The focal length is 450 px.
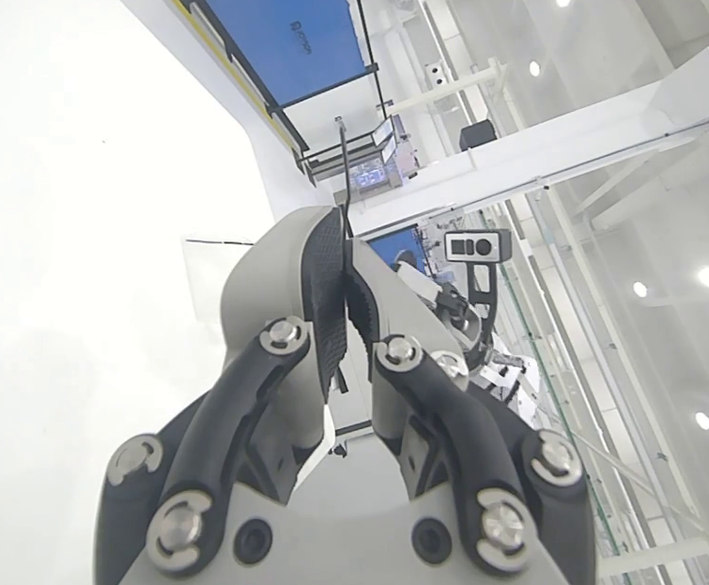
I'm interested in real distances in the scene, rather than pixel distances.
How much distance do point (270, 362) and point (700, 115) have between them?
3695 millimetres

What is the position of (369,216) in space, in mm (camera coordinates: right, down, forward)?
(141, -719, 3879)

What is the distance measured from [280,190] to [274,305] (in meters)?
2.976

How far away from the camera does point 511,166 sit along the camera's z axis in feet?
11.203

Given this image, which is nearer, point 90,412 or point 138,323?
point 90,412

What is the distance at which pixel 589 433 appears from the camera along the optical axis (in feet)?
17.761

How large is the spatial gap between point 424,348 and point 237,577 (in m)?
0.056

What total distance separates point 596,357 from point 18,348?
5588mm

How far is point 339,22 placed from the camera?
2.472 meters

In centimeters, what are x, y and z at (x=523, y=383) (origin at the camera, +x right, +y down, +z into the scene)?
(18.3, 9.6, 47.7)

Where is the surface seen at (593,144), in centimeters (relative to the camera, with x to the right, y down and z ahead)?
(185.7, -116.4, 319.4)

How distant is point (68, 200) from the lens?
29.0 centimetres

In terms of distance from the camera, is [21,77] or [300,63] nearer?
[21,77]

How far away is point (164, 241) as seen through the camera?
15.77 inches

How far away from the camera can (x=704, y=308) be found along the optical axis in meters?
3.624

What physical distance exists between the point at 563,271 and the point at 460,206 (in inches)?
78.49

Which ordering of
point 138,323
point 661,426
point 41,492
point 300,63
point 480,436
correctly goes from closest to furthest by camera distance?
point 480,436 < point 41,492 < point 138,323 < point 300,63 < point 661,426

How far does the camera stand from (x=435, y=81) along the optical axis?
14.977ft

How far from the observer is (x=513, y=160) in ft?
11.169

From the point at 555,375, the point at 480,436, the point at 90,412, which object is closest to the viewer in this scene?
the point at 480,436

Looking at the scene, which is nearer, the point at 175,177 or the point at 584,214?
the point at 175,177

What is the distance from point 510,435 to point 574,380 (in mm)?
5966

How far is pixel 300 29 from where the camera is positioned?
2.482 meters
